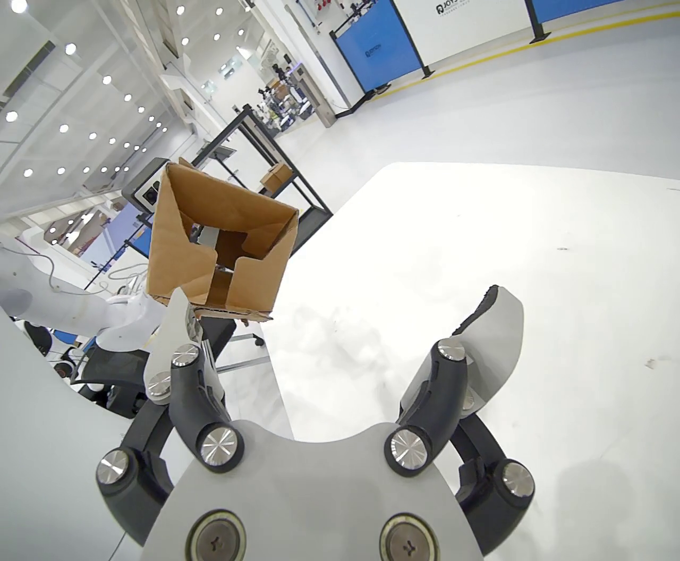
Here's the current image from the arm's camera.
point x=179, y=233 distance from viewpoint: 0.18 metres.
camera proximity point x=578, y=274 vs point x=109, y=19: Point x=578, y=274.
depth to point x=497, y=168: 0.45 metres.
point x=258, y=48 camera depth: 4.72 metres.
measured distance point x=578, y=274 to point x=126, y=158: 6.96 metres.
